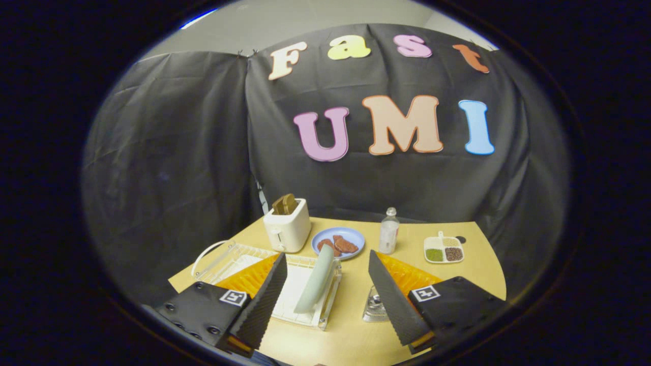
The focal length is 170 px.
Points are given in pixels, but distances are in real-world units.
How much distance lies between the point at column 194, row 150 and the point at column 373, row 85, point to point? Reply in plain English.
They're about 0.958 metres apart.
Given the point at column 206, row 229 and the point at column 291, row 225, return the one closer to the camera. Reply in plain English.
The point at column 291, row 225 is closest.
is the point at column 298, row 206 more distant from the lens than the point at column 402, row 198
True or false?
False.
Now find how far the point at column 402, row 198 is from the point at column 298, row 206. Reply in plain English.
Looks like 0.495 metres.
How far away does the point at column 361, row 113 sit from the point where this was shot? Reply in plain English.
Roughly 0.697 metres.
